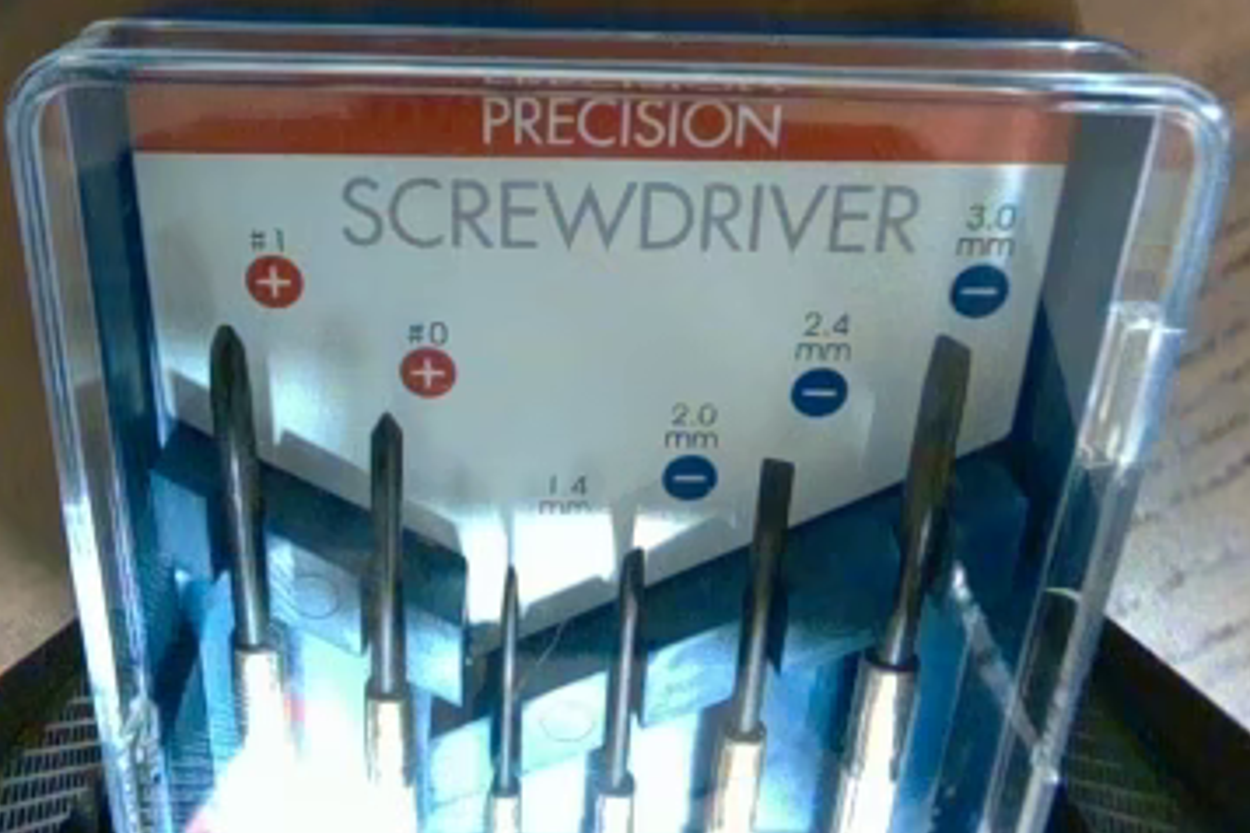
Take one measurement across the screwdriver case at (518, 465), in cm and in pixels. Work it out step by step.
Actual size ≈ 7.1 cm
Edges: (57, 465), (1143, 465)
Apparent size = 1143 − 57 = 1086 px
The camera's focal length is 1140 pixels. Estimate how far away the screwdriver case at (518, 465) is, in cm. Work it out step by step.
Distance from the camera = focal length × actual size / apparent size = 1140 × 7.1 / 1086 = 7.5 cm
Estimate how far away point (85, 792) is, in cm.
6.7
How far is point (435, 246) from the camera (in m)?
0.071
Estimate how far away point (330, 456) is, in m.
0.077
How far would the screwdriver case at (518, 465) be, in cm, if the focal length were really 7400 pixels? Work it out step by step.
Distance from the camera = focal length × actual size / apparent size = 7400 × 7.1 / 1086 = 48.4 cm
